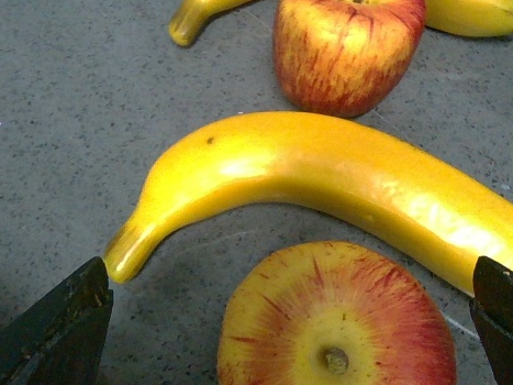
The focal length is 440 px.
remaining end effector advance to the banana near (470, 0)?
For the fingertips to be even with the banana near (470, 0), the arm must advance 6.5 in.

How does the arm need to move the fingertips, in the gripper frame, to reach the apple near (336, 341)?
Seen from the gripper's frame, the fingertips reach the apple near (336, 341) by moving 0.7 in to the right, 1.3 in down and 0.2 in forward.

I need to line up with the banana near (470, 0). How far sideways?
To be in line with the banana near (470, 0), the fingertips should slide 4.4 in to the right.

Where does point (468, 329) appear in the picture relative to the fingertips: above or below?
Point (468, 329) appears below the fingertips in the picture.

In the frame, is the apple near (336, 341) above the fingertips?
No.

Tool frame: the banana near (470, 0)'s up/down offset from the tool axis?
In gripper coordinates, the vertical delta from the gripper's pointing axis to the banana near (470, 0) is 1.3 in up.

